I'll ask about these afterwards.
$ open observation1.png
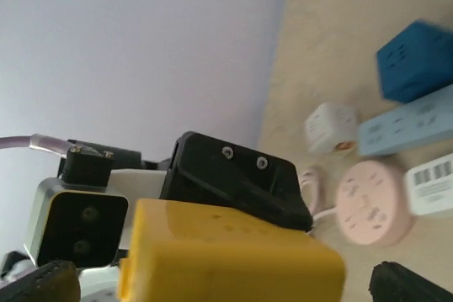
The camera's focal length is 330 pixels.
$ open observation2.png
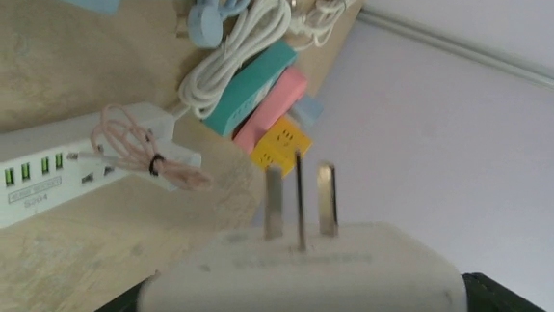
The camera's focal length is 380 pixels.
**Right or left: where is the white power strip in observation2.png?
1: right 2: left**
2: left

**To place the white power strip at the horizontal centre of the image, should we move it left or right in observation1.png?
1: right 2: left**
2: left

